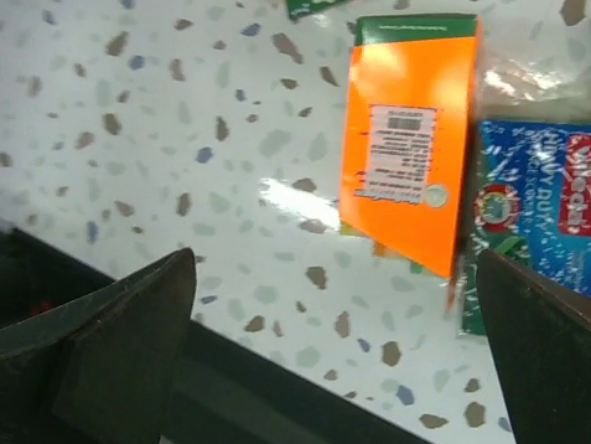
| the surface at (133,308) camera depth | 10.9 cm |
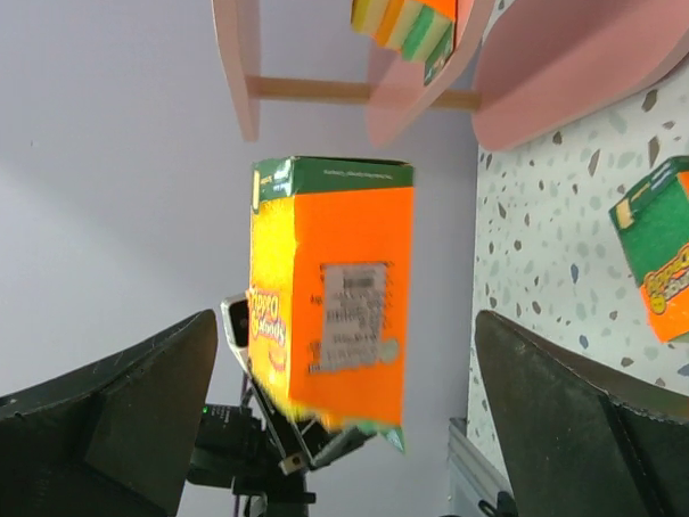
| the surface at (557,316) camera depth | 50.8 cm |
